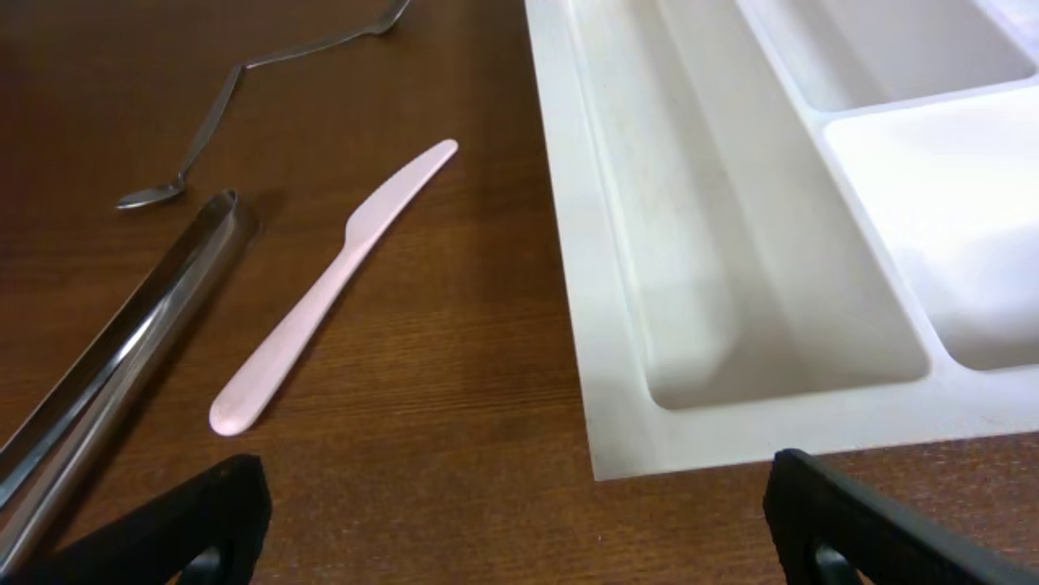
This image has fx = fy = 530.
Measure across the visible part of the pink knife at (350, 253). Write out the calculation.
Actual size: about 16.4 cm
Opposite edges: (217, 432), (427, 151)
Size in pixels = sqrt((427 - 217)^2 + (432 - 151)^2) = 351 px
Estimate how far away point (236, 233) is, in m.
0.262
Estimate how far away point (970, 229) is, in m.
0.210
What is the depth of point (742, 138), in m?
0.235
